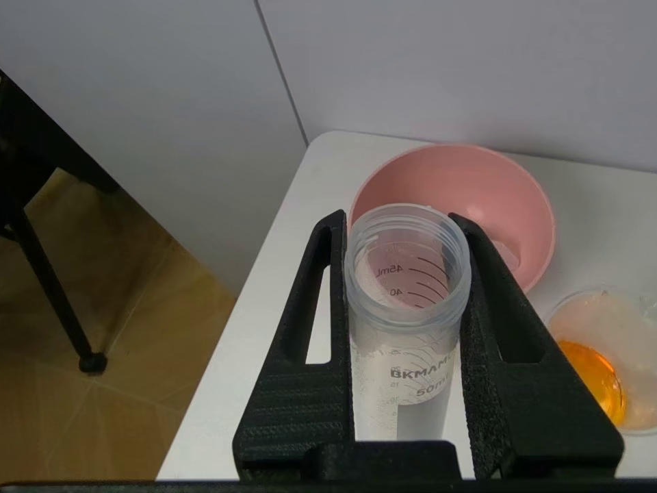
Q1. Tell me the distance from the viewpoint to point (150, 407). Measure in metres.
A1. 1.252

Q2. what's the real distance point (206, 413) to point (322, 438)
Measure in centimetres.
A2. 34.2

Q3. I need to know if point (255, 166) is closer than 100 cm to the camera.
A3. yep

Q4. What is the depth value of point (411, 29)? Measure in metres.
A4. 0.349

